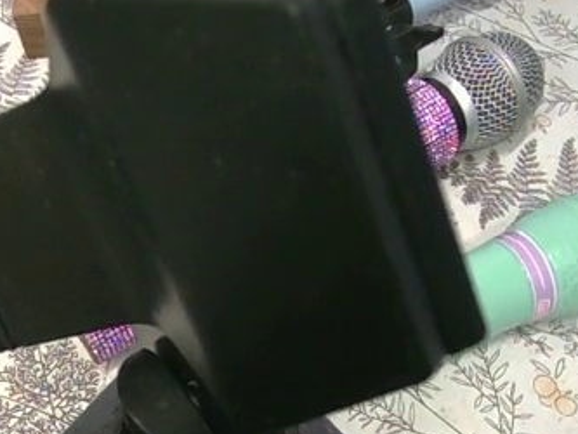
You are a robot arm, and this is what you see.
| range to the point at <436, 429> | 28.8 cm. |
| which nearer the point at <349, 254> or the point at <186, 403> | The point at <349, 254>. |
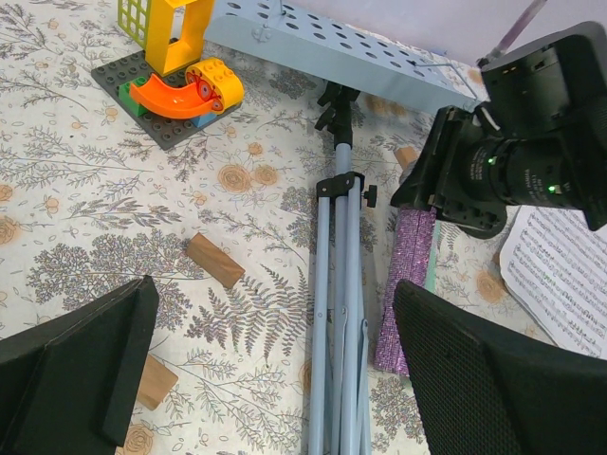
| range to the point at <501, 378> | 7.8 cm. |
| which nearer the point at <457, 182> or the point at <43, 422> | The point at <43, 422>. |
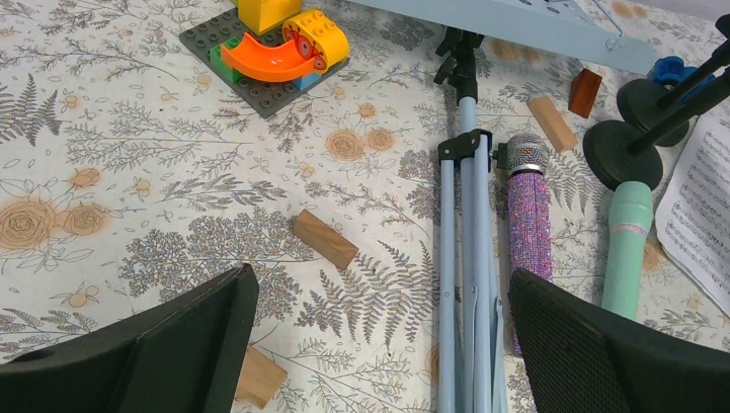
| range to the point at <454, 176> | 46.4 cm. |
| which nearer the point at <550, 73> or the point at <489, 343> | The point at <489, 343>. |
